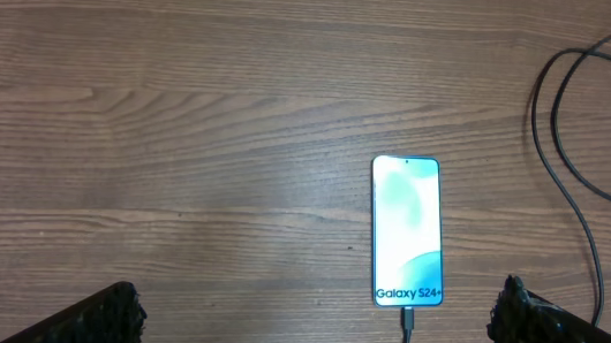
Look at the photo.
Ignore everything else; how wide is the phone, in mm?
75mm

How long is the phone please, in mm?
158mm

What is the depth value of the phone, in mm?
408mm

